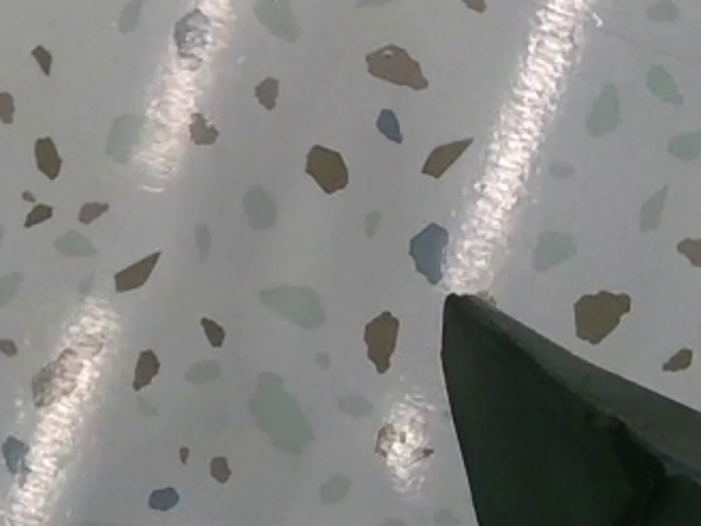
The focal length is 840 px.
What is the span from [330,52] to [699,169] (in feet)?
0.404

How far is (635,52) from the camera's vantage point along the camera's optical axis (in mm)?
273

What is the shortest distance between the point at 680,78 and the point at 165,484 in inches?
8.26

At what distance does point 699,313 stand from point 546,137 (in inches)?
2.89

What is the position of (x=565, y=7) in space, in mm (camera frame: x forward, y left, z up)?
(270, -68, 82)

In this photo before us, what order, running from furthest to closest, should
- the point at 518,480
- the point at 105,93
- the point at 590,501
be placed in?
the point at 105,93 > the point at 518,480 > the point at 590,501

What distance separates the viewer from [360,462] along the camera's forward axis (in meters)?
0.276

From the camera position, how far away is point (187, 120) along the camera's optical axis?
262 millimetres

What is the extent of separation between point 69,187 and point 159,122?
0.036 m

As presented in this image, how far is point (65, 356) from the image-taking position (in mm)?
265

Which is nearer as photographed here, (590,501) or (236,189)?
(590,501)

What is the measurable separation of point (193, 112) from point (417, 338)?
10.2cm

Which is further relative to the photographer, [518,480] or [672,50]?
[672,50]

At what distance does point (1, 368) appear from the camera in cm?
26.4

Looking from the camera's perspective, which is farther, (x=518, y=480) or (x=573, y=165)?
(x=573, y=165)

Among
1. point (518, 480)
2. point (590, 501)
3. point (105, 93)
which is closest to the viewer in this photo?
point (590, 501)

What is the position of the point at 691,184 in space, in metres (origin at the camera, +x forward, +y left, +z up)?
(0.278, -0.107, 0.026)

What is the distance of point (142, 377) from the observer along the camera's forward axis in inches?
10.54

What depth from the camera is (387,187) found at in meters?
0.269

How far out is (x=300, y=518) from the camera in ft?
0.904

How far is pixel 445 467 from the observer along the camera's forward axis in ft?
0.912

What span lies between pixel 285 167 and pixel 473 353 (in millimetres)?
144

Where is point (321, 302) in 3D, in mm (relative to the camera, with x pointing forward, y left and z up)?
(271, 10, -12)
